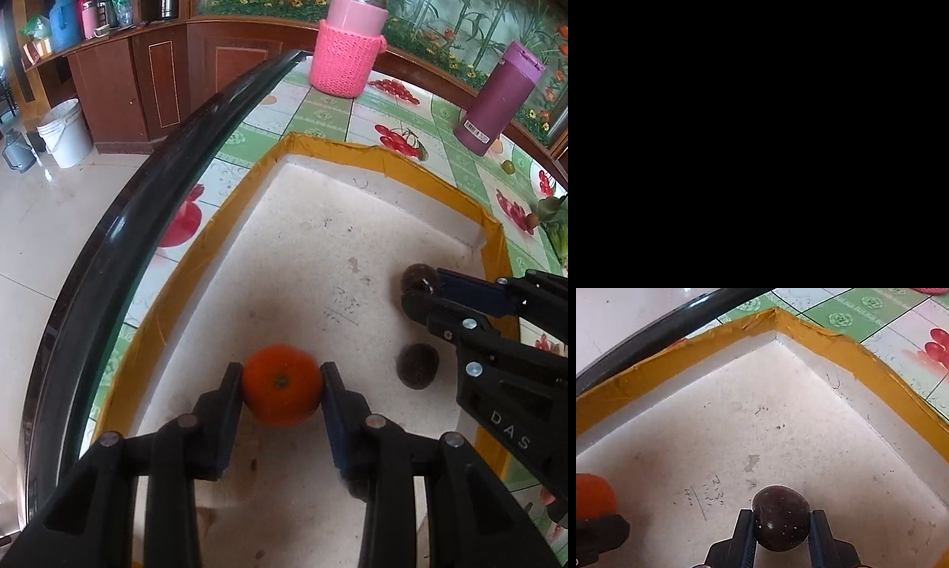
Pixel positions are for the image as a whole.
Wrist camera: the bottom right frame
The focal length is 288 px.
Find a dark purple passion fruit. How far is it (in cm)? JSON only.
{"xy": [781, 523], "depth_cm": 11.0}
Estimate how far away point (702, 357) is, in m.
0.180
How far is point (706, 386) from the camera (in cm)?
18.7
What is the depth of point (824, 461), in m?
0.159
